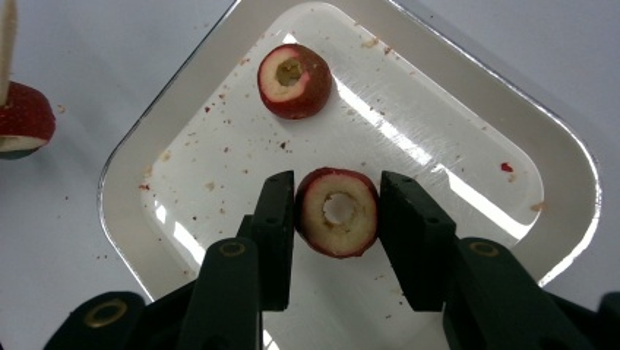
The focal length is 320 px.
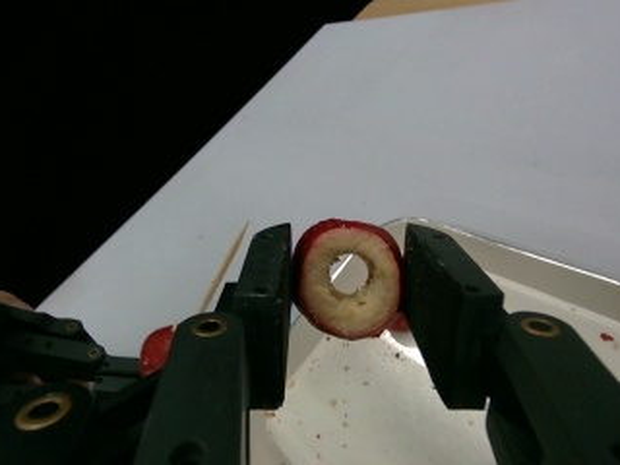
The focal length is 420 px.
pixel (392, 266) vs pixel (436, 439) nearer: pixel (392, 266)
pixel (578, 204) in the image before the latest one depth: 9.6 cm
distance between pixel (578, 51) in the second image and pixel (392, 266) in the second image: 27.8 cm
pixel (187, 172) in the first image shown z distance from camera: 15.0 cm
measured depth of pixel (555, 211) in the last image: 21.0 cm
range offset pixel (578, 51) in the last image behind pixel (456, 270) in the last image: 19.9 cm
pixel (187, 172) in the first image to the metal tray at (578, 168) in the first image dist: 14.9 cm
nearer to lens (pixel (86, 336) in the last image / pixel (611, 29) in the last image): pixel (86, 336) in the last image
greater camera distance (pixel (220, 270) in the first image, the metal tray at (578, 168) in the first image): the metal tray at (578, 168) in the first image
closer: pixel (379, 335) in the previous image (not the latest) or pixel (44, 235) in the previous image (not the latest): pixel (379, 335) in the previous image (not the latest)
